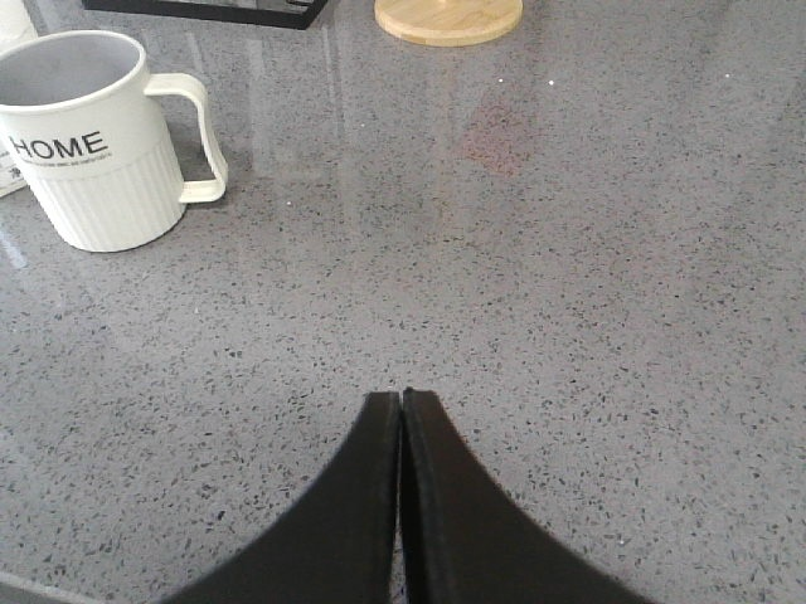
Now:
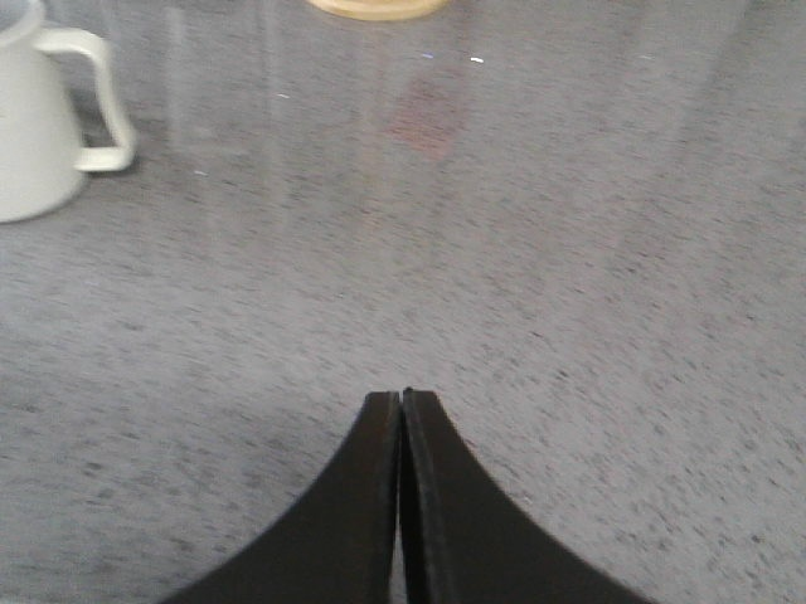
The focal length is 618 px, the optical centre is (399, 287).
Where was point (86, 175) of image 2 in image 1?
[186, 207]
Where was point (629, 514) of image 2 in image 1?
[724, 556]
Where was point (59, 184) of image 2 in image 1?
[164, 215]
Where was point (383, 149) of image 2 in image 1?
[461, 176]
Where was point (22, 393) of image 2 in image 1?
[134, 416]
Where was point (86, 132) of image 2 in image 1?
[182, 165]
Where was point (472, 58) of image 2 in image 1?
[547, 81]
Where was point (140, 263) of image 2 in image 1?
[236, 291]
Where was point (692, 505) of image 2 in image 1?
[789, 548]
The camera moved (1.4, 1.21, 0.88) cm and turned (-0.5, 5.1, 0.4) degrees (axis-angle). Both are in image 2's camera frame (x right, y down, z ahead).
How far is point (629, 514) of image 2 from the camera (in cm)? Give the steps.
Match in image 1: (724, 556)
Lens distortion: small
Without the rotation = (724, 556) rotated by (0.5, -5.1, -0.4) degrees = (657, 537)
Disparity in x = 657 − 629 = 28 px
Pixels from centre = 657 − 399 = 258 px
Depth = (focal length × move right − pixels from centre × move ahead) / disparity = (618 × 1.4 − 258 × 0.88) / 28 = (865.2 − 227.04) / 28 = 638.16 / 28 = 22.8 cm
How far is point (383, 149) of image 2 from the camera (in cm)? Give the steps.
Match in image 1: (461, 176)
Lens distortion: small
Without the rotation = (461, 176) rotated by (0.5, -5.1, -0.4) degrees = (405, 171)
Disparity in x = 405 − 383 = 22 px
Pixels from centre = 405 − 399 = 6 px
Depth = (focal length × move right − pixels from centre × move ahead) / disparity = (618 × 1.4 − 6 × 0.88) / 22 = (865.2 − 5.28) / 22 = 859.92 / 22 = 39.1 cm
